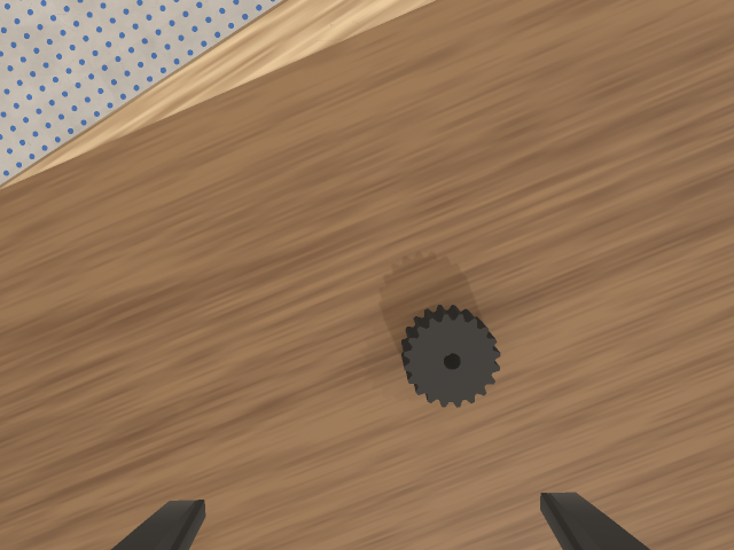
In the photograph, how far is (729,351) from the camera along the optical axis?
24.6 cm

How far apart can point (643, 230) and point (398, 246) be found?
108mm

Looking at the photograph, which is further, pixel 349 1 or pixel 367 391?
pixel 367 391

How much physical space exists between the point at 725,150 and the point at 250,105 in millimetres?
205

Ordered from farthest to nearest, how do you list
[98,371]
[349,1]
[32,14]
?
1. [32,14]
2. [98,371]
3. [349,1]

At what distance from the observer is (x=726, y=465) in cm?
25.4

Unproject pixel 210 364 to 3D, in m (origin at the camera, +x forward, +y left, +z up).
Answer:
(0.249, 0.072, -0.041)

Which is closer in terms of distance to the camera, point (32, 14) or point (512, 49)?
point (512, 49)

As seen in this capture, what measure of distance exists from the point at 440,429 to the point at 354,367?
5.0cm

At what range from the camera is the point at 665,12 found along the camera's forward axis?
22.6cm

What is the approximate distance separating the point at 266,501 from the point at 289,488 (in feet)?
0.04

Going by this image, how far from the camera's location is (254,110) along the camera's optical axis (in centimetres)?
23.3

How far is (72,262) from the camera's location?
0.24 m

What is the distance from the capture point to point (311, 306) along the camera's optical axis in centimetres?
24.5

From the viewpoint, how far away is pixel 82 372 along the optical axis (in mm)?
250

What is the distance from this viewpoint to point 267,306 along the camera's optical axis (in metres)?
0.24

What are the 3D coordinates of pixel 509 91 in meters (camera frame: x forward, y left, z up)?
(0.231, -0.061, 0.078)
